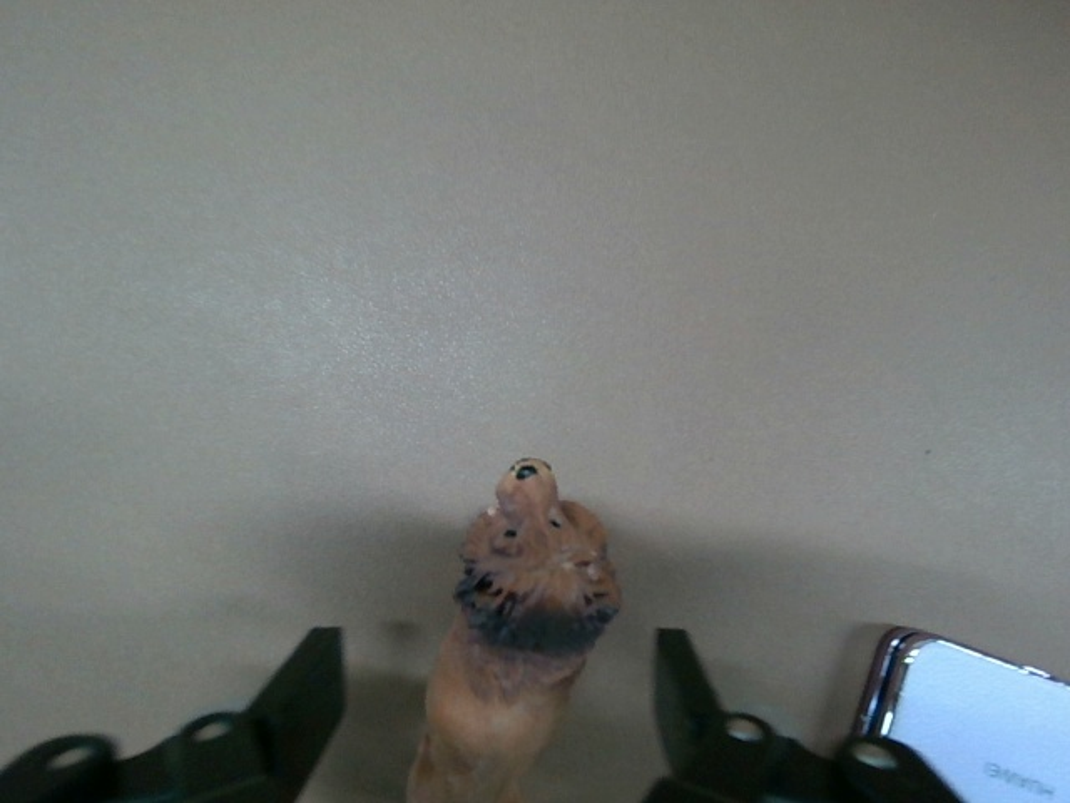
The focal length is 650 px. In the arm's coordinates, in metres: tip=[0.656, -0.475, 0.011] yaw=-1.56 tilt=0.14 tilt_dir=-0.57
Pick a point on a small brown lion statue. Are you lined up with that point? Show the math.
Small brown lion statue: at (522, 646)
Where the gripper would land: (499, 653)
Error right in the picture ≈ 0.004 m
Error up in the picture ≈ 0.015 m
Picture right, in the arm's axes = (cos(yaw), sin(yaw)) = (cos(-1.56), sin(-1.56)) = (0.011, -1.000)
Picture up, in the arm's axes = (-sin(yaw), cos(yaw)) = (1.000, 0.011)
Move = error right × picture right + error up × picture up = 0.004 × (0.011, -1.000) + 0.015 × (1.000, 0.011) = (0.015, -0.004) m
Target = tip + move = (0.656, -0.475) + (0.015, -0.004) = (0.671, -0.479) m
Distance to move = √(0.015² + (-0.004)²) = 0.016 m
Lined up (within 0.02 m)? 0.016 < 0.02, so yes
